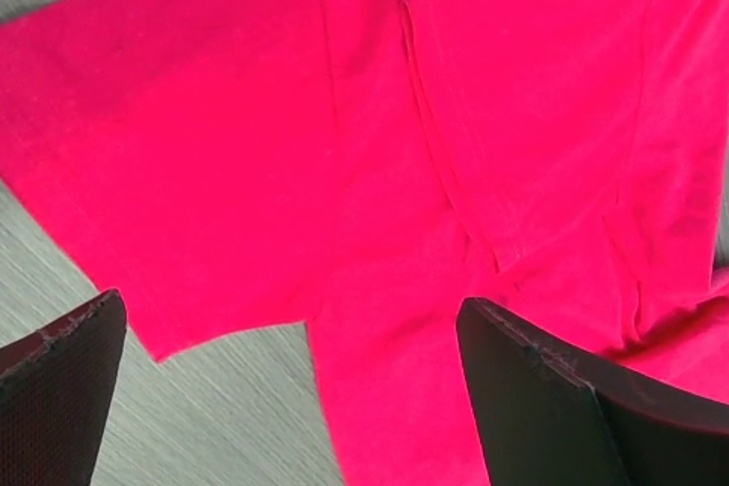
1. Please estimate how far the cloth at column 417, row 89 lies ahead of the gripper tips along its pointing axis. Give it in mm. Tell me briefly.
Approx. 185 millimetres.
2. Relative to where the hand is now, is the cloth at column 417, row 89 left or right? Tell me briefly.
Hmm, right.
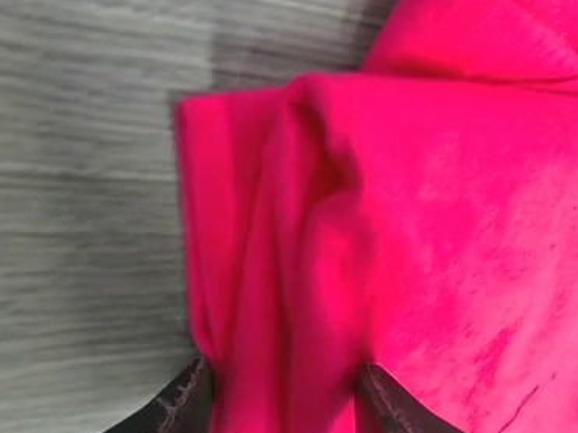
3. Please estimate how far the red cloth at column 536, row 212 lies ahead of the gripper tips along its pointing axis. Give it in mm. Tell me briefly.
Approx. 28 millimetres.
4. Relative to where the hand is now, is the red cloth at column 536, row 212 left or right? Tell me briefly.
Hmm, right.
